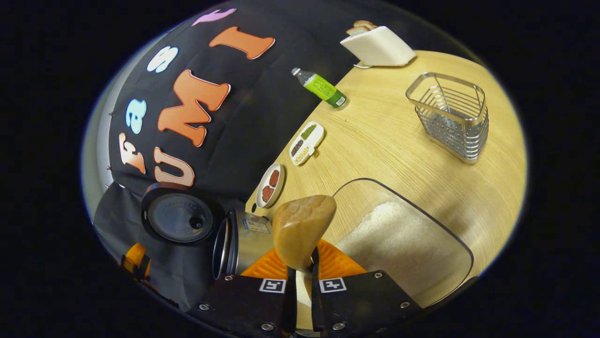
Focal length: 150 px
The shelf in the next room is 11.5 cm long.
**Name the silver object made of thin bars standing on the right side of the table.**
A wire basket

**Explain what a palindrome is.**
A palindrome is a word or phrase that reads the same forwards and backwards.

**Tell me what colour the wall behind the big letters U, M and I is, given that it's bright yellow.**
The backdrop behind those letters is black, not bright yellow.

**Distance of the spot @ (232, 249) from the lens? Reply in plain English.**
I'd say 232 millimeters.

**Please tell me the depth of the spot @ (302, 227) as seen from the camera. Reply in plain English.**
76 millimeters from the camera.

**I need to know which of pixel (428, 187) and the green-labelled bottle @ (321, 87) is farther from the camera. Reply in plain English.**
The green-labelled bottle @ (321, 87) is further.

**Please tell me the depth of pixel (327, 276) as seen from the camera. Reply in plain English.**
That's 75 millimeters.

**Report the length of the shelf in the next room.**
The shelf in the next room is 11.5 cm long.

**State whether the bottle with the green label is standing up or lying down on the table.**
The bottle with the green label appears to be standing upright.

